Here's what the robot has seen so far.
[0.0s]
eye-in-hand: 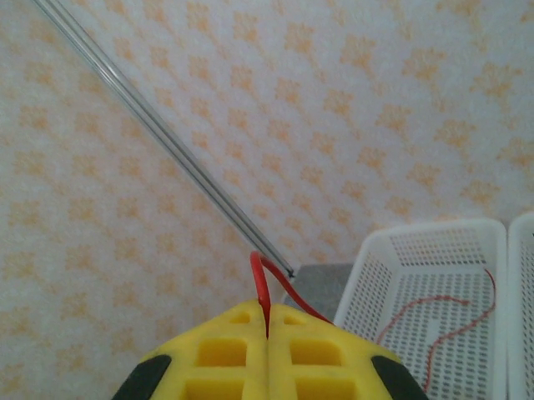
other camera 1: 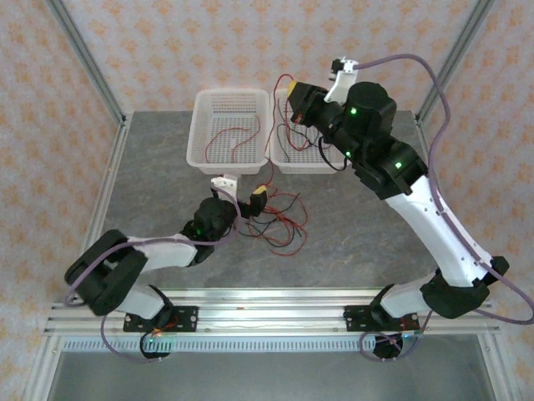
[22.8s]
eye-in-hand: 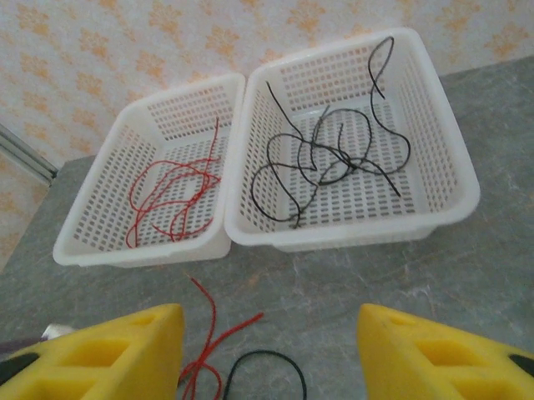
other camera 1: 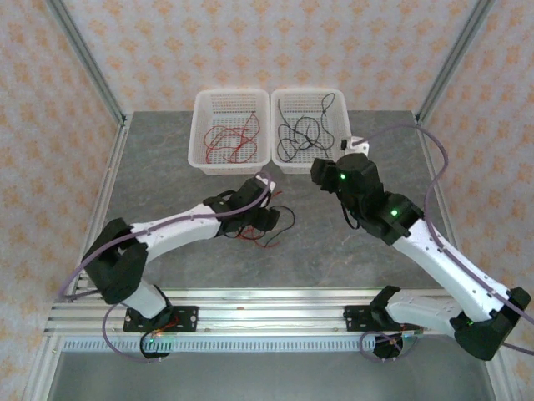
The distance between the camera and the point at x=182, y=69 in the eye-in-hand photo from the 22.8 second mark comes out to 0.58m.
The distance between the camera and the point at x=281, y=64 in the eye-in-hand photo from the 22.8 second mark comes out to 0.54m.
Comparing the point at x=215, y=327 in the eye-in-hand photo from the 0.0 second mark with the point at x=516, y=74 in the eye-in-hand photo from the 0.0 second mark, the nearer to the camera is the point at x=215, y=327 in the eye-in-hand photo from the 0.0 second mark.
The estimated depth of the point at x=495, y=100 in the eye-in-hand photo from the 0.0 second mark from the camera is 0.44m.
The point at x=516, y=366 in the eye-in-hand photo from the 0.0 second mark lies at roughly 0.39m from the camera.
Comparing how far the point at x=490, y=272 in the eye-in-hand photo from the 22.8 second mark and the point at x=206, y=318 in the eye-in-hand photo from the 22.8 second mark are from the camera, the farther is the point at x=206, y=318 in the eye-in-hand photo from the 22.8 second mark.
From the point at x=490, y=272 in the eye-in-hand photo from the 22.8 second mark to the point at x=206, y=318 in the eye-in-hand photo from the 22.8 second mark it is 0.34m.
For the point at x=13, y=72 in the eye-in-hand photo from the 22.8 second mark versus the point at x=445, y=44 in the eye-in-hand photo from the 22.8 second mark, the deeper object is the point at x=13, y=72 in the eye-in-hand photo from the 22.8 second mark.
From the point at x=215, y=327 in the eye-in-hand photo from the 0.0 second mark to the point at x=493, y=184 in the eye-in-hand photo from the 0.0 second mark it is 0.59m.
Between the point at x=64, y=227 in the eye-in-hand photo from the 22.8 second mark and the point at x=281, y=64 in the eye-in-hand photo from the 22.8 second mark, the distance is 0.42m.
